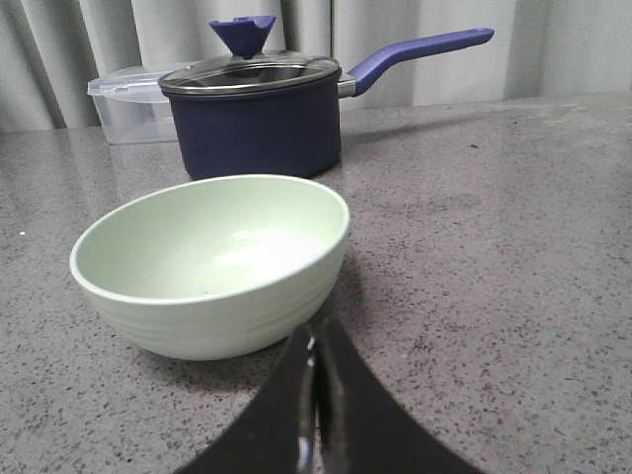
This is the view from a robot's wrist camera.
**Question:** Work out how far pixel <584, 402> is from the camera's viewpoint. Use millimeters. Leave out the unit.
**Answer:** 195

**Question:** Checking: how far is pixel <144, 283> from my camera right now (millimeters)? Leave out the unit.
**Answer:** 274

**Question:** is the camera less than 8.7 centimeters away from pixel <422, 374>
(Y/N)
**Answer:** N

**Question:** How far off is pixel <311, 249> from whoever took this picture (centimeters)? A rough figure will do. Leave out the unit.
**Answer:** 29

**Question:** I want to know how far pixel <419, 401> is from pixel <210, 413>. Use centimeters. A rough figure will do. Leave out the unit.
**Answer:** 9

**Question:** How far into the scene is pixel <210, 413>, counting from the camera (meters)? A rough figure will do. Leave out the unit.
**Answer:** 0.21

